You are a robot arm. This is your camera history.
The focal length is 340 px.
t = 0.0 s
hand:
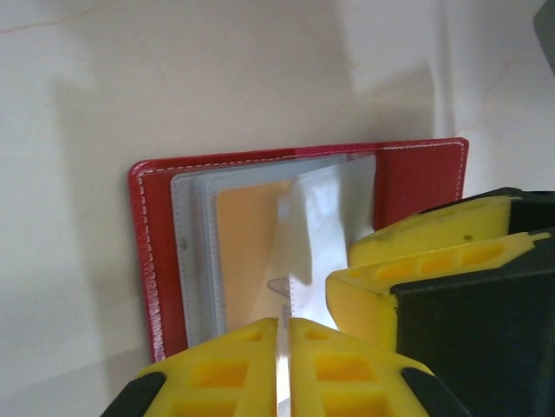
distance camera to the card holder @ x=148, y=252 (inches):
4.0
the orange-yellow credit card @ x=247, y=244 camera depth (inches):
4.7
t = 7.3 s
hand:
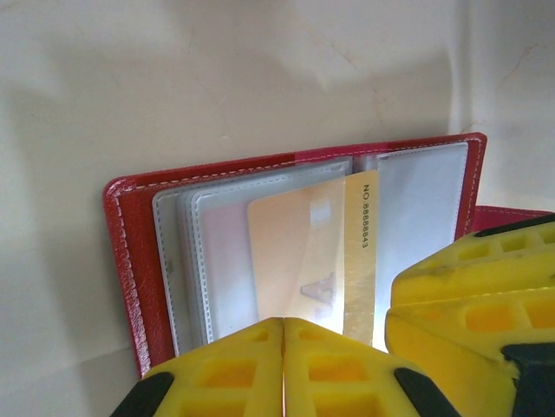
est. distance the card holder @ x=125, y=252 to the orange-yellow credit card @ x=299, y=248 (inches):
2.0
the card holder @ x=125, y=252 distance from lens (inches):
3.4
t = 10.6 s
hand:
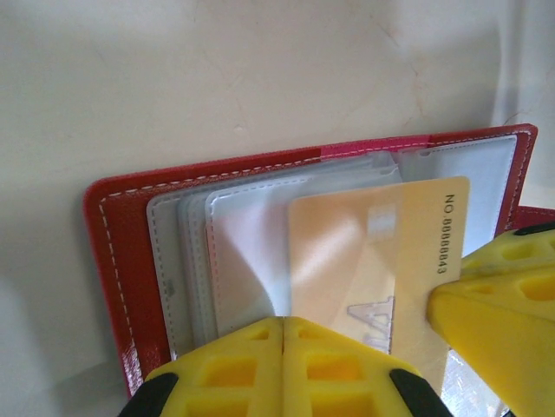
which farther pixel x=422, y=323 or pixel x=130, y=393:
pixel x=422, y=323
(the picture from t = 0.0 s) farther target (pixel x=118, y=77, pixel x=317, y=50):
pixel x=317, y=50
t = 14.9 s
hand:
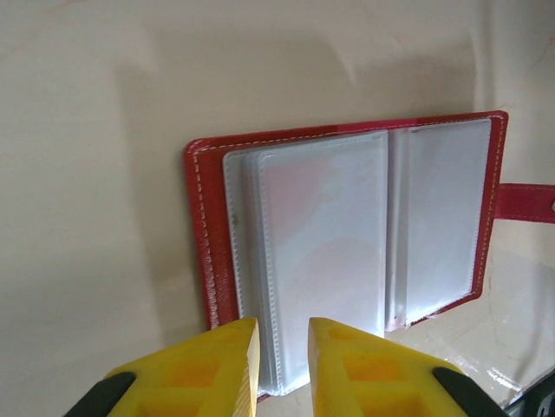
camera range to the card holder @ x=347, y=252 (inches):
5.1
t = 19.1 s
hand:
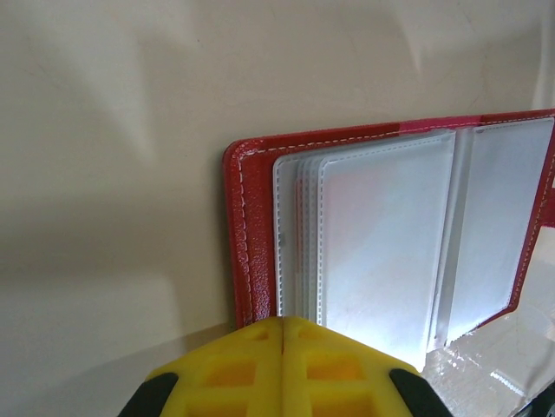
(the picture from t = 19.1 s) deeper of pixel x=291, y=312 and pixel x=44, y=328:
pixel x=291, y=312
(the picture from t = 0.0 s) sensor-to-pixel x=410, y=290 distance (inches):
3.2
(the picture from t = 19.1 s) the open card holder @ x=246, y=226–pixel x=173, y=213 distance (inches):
0.7
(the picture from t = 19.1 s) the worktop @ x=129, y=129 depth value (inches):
2.7
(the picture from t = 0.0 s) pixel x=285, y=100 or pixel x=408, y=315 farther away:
pixel x=285, y=100
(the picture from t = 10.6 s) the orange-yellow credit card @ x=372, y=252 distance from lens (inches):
3.6
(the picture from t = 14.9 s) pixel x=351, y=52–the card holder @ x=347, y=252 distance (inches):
2.9
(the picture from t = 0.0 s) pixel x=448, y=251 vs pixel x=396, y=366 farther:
pixel x=448, y=251
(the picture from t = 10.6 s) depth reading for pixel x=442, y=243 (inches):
3.8
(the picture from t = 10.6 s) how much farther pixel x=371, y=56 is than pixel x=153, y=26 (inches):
1.1
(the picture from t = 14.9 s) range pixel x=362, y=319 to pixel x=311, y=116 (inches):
3.4
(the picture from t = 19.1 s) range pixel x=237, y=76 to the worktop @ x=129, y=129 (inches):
1.0
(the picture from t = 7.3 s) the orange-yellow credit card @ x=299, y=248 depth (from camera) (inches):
4.3
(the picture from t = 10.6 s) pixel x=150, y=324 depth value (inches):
2.9
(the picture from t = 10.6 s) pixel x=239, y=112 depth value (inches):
3.0
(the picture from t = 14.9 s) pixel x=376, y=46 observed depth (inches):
5.1
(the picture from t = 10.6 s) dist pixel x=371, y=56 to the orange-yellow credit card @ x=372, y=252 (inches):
2.1
